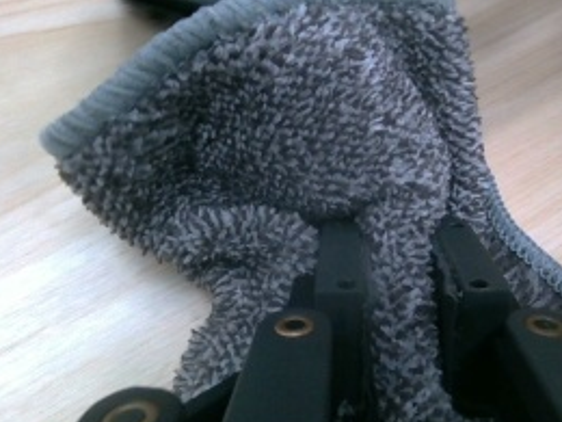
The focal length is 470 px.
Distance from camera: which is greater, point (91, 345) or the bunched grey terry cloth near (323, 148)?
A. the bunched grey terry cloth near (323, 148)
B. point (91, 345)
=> B.
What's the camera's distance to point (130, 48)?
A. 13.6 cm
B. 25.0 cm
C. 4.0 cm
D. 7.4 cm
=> A.
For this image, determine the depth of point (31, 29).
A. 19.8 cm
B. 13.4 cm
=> B.
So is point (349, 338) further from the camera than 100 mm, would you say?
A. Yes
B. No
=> B.
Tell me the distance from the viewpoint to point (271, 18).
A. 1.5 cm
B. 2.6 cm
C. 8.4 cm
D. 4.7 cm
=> C.
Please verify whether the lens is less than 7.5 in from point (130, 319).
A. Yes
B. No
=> A.
